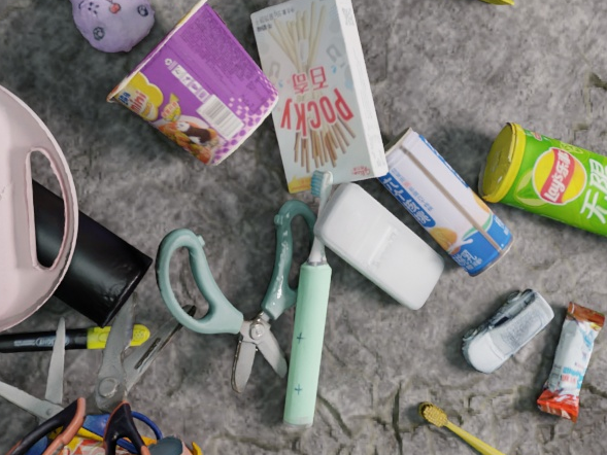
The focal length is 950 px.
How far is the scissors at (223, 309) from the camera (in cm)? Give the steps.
Edges: (285, 203), (285, 375)
True size parallel to the image plane ≈ 14.1 cm
Size in the image = 375 - 203 = 172 px
Distance from the camera = focal length · true size / size in the image = 950 · 14.1 / 172 = 77.9 cm
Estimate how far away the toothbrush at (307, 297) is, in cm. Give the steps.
Edges: (326, 171), (297, 427)
True size parallel to the image plane ≈ 21.8 cm
Size in the image = √((326 - 297)² + (427 - 171)²) = 258 px
Distance from the camera = focal length · true size / size in the image = 950 · 21.8 / 258 = 80.3 cm
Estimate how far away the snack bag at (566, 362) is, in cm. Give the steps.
Edges: (589, 308), (555, 415)
True size parallel to the image plane ≈ 10.2 cm
Size in the image = √((589 - 555)² + (415 - 308)²) = 112 px
Distance from the camera = focal length · true size / size in the image = 950 · 10.2 / 112 = 86.5 cm
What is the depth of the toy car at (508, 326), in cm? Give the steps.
Edges: (468, 363), (545, 299)
True size parallel to the image plane ≈ 9.0 cm
Size in the image = √((545 - 468)² + (363 - 299)²) = 100 px
Distance from the camera = focal length · true size / size in the image = 950 · 9.0 / 100 = 85.5 cm
